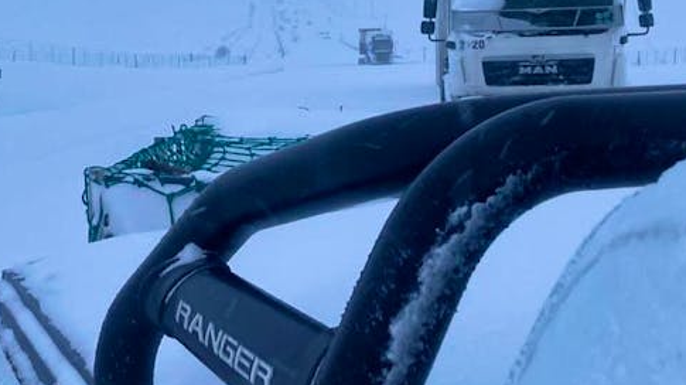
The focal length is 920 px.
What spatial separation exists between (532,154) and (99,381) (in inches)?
39.7

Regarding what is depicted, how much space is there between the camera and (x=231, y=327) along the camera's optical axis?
4.86 feet

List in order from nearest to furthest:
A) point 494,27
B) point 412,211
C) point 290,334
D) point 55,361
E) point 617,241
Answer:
point 617,241
point 412,211
point 290,334
point 55,361
point 494,27

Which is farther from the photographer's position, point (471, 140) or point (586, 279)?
point (471, 140)

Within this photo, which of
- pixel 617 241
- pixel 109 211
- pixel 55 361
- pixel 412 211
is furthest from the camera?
pixel 109 211

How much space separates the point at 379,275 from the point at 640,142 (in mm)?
342

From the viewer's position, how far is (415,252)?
44.4 inches

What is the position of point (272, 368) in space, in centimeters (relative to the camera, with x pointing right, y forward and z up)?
(-10, 135, -26)

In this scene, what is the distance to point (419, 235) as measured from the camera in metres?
1.13

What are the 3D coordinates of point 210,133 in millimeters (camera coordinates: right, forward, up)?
(-1517, 10474, 669)

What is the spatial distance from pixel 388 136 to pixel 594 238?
0.58 meters

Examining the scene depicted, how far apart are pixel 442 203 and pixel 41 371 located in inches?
50.2

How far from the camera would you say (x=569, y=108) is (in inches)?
45.5

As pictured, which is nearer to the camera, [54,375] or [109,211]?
[54,375]

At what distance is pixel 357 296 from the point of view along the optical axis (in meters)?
1.18

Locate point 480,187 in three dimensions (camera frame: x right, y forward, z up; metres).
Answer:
(0.16, 1.12, 0.01)

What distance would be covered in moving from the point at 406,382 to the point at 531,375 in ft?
0.97

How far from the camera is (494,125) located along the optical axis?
115 cm

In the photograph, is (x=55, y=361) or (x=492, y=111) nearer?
(x=492, y=111)

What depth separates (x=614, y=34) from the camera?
14146 mm

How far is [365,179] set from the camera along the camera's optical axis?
4.89 feet

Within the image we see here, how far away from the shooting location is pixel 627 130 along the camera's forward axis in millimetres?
1147

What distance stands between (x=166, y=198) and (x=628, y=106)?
4.67 m
